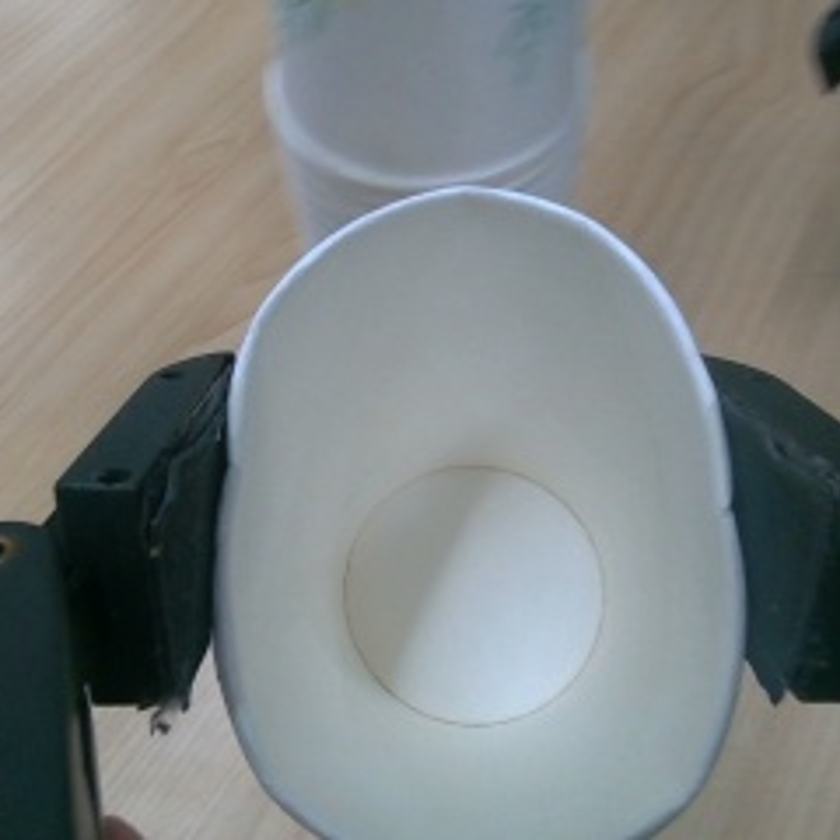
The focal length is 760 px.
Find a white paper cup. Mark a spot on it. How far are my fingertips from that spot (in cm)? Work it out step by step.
Where the fingertips would meet: at (477, 433), depth ≈ 11.2 cm
White paper cup: at (428, 82), depth ≈ 13.8 cm
Forward = object depth - fingertip depth = 13.8 - 11.2 = 2.6 cm
Right of the fingertips ≈ -0.6 cm
Down from the fingertips ≈ -6.4 cm
Distance = sqrt(forward^2 + right^2 + down^2) = sqrt(2.6^2 + (-0.6)^2 + (-6.4)^2) = 6.9 cm
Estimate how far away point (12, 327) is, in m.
0.267
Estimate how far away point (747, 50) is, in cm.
31.5
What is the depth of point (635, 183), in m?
0.283
